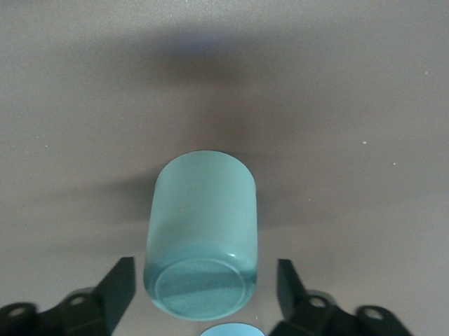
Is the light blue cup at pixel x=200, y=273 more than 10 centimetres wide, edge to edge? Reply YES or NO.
NO
